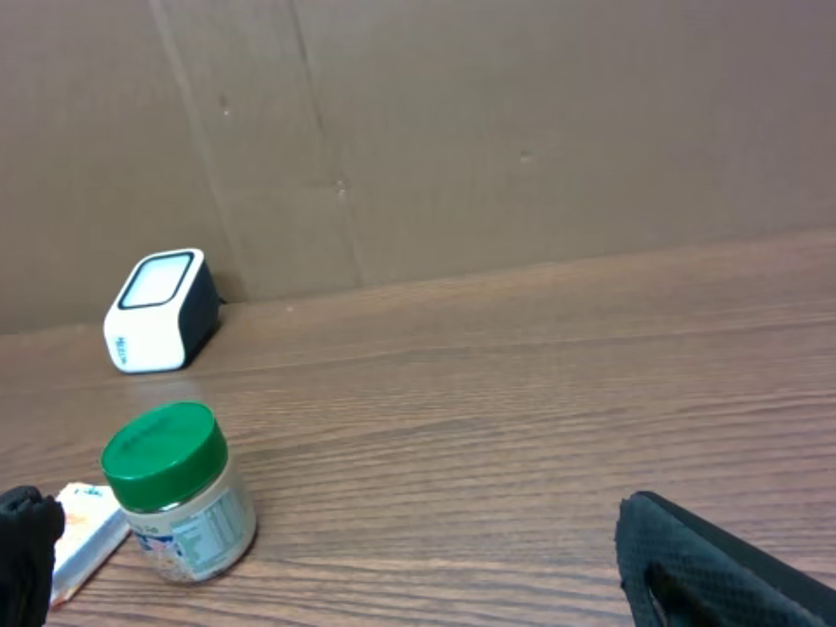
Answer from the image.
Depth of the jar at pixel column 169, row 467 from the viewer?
The camera sees the jar at pixel column 169, row 467 at a depth of 29 cm.
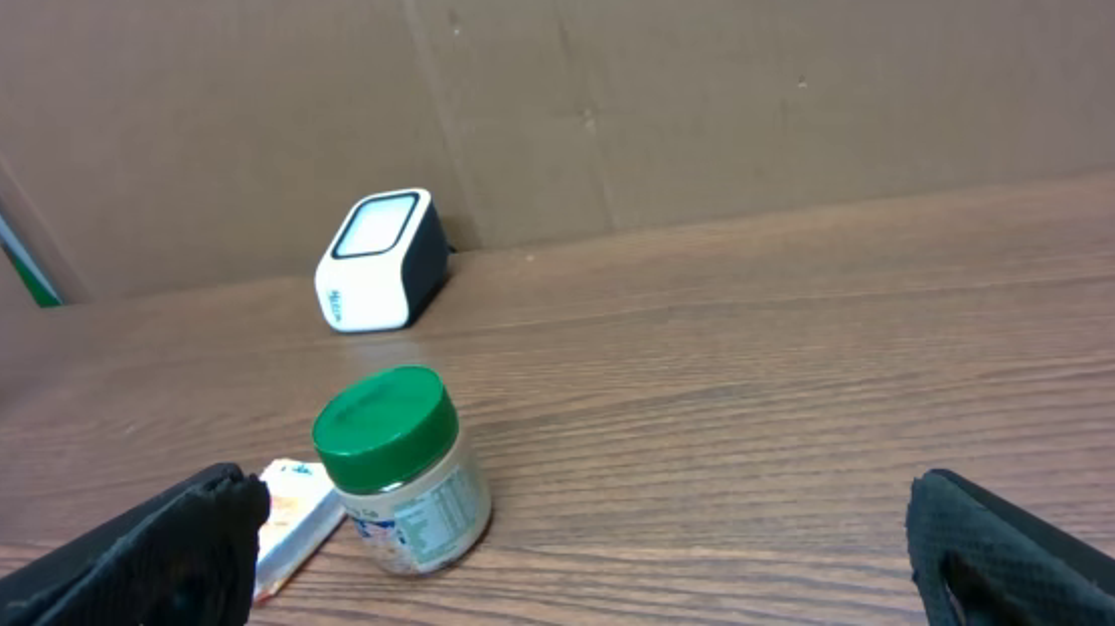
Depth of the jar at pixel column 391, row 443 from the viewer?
The camera sees the jar at pixel column 391, row 443 at a depth of 29 cm.
